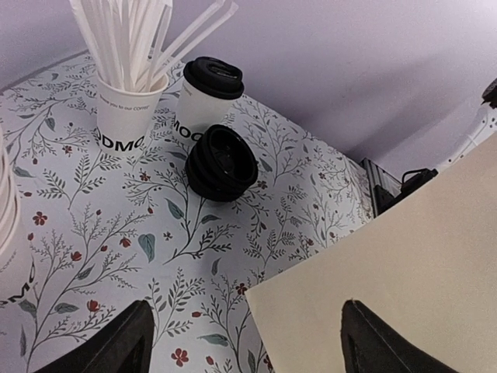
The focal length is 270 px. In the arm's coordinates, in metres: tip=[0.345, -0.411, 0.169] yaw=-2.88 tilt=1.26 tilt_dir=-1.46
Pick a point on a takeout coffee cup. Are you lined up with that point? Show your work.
Takeout coffee cup: pixel (213, 85)
Where the gripper would land, going straight down: (168, 355)
Gap right in the picture ≈ -0.024 m, ignoring height (the point only appears right of the landing spot because of the viewpoint)
Gap up in the picture ≈ 0.283 m
Picture right, in the arm's axes = (cos(yaw), sin(yaw)) = (cos(-2.88), sin(-2.88)) = (-0.966, -0.259)
Picture up, in the arm's axes = (-sin(yaw), cos(yaw)) = (0.259, -0.966)
Move = gap right · picture right + gap up · picture up = -0.024 · (-0.966, -0.259) + 0.283 · (0.259, -0.966) = (0.096, -0.267) m
Target = tip + move = (0.345, -0.411) + (0.096, -0.267) = (0.441, -0.678) m
Length of the move = √(0.096² + (-0.267)²) = 0.284 m
Lined up (within 0.02 m)? 0.284 ≥ 0.02, so no
